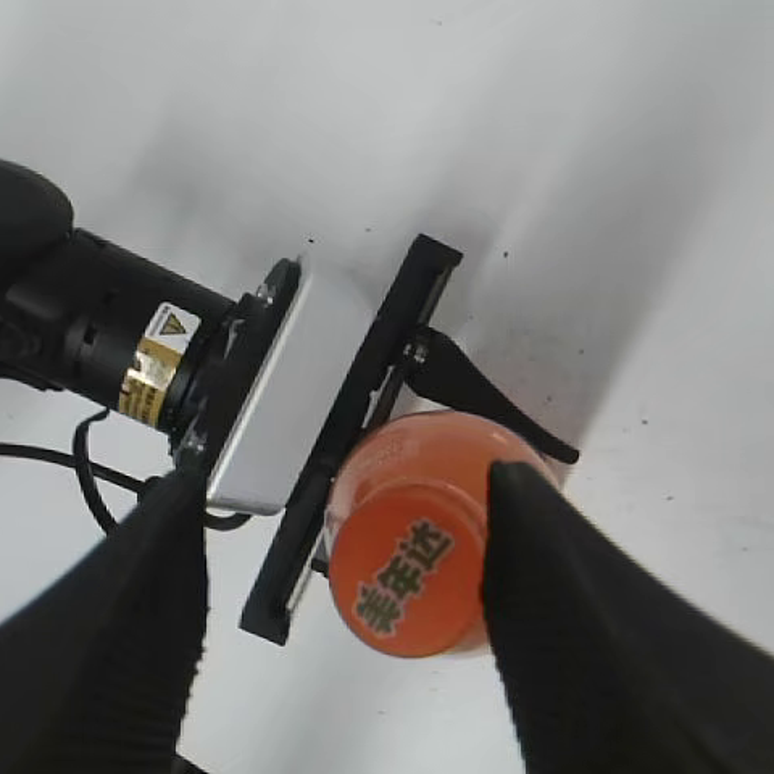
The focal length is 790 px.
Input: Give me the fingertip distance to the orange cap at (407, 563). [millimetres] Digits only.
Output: 23
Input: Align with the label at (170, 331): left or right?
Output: left
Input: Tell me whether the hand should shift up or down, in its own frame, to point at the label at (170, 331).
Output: down
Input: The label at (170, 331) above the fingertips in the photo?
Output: yes
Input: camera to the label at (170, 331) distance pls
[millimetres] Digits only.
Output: 267
